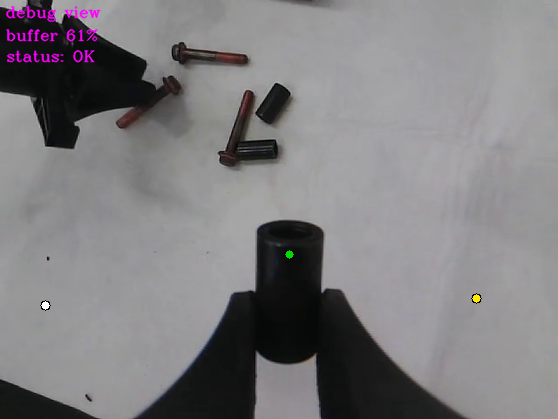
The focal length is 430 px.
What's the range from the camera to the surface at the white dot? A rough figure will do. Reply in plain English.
The camera depth at the surface at the white dot is 417 millimetres.
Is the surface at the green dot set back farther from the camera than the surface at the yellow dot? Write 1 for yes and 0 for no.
0
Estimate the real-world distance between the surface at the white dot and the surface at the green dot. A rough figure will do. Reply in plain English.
The estimated distance from the surface at the green dot to the surface at the white dot is 398 millimetres.
